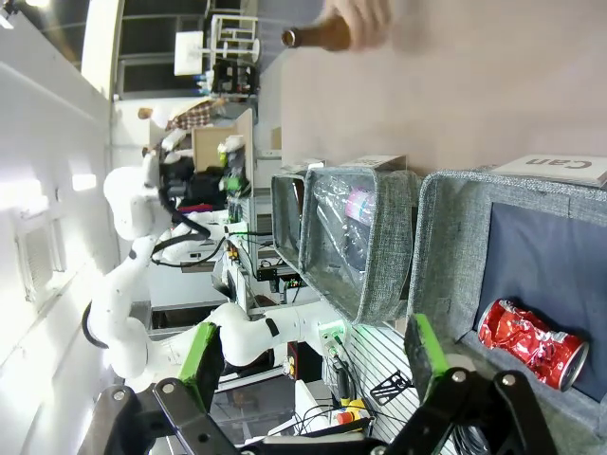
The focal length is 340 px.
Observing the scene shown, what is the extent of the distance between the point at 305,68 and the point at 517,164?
712 millimetres

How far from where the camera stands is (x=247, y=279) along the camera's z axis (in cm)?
240.4

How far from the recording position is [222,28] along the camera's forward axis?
444.7 centimetres

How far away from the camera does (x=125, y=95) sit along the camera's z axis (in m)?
4.703

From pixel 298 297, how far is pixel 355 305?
2.095 meters

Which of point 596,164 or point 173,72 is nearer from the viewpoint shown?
point 596,164

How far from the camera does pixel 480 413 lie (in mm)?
95

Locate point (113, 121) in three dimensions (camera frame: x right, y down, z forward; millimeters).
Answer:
(-3024, -1776, 4678)

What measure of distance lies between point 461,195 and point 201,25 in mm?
5982

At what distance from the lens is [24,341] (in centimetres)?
177.1

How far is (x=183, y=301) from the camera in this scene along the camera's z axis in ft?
17.764

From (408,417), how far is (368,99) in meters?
0.733

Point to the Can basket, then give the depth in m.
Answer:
(446, 237), 0.380 m

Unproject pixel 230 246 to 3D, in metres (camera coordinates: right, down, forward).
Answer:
(-0.540, 0.097, 2.502)

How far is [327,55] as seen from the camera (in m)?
0.721

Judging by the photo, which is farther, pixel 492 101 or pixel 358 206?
pixel 358 206

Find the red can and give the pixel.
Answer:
(531, 341)

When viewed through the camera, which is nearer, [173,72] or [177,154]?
[177,154]

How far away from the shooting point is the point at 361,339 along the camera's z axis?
948 mm
